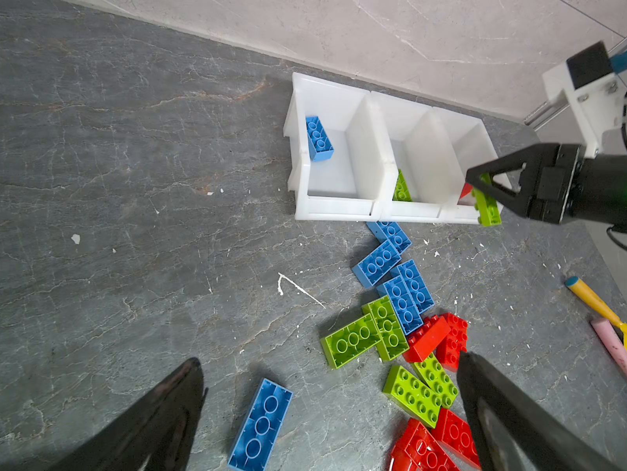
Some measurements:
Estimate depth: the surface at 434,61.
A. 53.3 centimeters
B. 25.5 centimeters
A
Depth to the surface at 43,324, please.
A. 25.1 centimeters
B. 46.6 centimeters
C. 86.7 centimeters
A
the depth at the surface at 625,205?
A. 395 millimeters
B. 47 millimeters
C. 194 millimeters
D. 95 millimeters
C
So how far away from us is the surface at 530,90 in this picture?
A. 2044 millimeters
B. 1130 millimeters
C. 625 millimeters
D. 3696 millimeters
C
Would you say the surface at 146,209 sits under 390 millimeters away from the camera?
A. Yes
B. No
A
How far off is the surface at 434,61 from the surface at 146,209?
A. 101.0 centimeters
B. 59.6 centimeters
B
